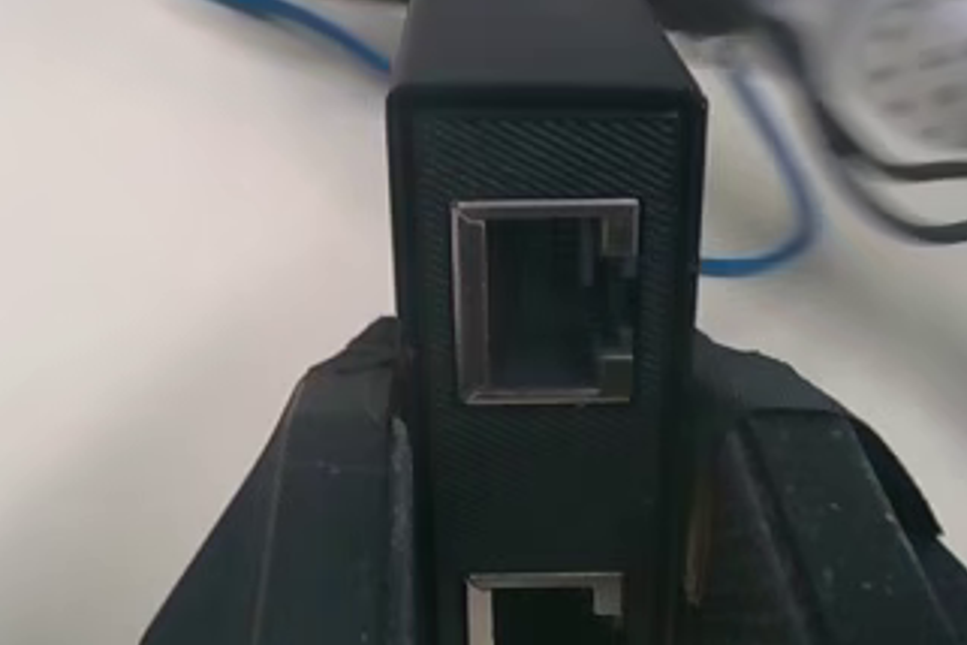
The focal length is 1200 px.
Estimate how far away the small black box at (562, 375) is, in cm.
8.1
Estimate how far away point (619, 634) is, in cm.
8.7
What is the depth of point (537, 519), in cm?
8.3
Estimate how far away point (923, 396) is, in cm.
40.6
